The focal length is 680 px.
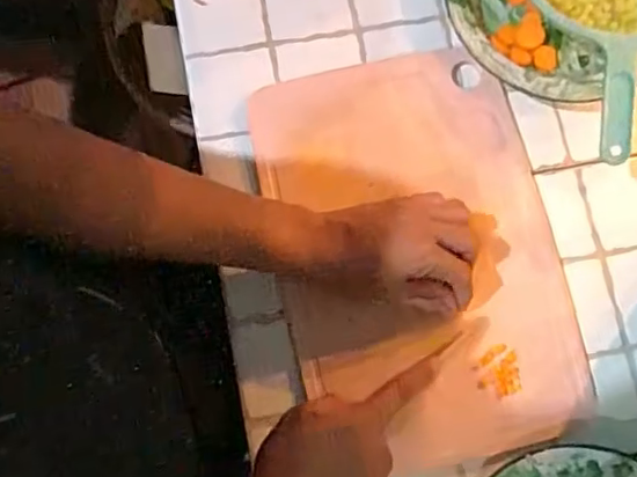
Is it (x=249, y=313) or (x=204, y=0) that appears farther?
(x=204, y=0)

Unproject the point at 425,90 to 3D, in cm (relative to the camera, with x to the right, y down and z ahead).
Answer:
(9.6, -13.4, 60.8)

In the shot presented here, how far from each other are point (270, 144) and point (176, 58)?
0.382m

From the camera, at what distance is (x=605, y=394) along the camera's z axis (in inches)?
22.82

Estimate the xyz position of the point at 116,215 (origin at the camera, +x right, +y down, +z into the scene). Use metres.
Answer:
(-0.127, -0.014, 0.421)

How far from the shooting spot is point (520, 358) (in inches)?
22.89

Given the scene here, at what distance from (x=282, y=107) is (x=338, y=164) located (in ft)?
0.242

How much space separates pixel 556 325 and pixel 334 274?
0.698 ft

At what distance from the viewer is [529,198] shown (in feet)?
2.004

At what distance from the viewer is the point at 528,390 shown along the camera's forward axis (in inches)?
22.64

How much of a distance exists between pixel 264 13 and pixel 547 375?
412 mm

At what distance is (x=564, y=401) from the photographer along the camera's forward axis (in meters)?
0.576

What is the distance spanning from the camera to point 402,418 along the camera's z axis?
0.557 meters

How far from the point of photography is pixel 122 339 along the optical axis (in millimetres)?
423

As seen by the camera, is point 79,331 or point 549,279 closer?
point 79,331

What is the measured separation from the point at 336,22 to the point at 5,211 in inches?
14.29

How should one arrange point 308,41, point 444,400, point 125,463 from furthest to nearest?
point 308,41 → point 444,400 → point 125,463

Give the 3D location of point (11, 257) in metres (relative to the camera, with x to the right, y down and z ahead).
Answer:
(-0.185, 0.011, 0.401)

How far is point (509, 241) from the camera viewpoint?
23.59 inches

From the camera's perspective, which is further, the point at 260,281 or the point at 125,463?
the point at 260,281

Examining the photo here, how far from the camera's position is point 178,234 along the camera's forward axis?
1.499 feet

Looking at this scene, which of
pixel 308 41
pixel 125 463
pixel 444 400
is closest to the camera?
pixel 125 463

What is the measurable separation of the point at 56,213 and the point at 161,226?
0.228ft
